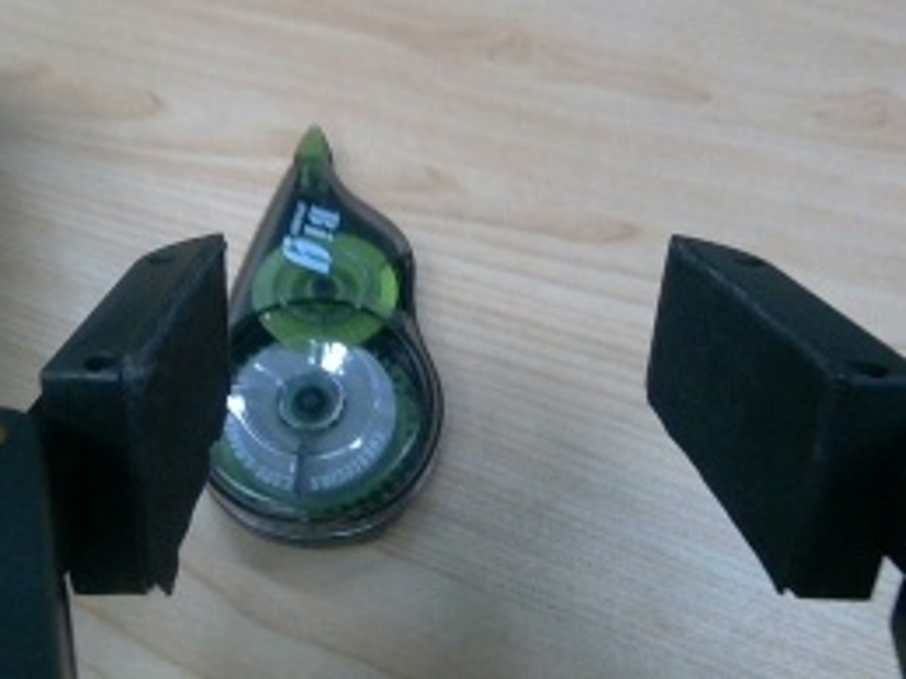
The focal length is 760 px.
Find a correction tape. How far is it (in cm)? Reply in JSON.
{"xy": [323, 453], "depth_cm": 13.9}
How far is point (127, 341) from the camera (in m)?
0.074
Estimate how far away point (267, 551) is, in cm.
14.3
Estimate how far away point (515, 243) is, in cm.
18.6
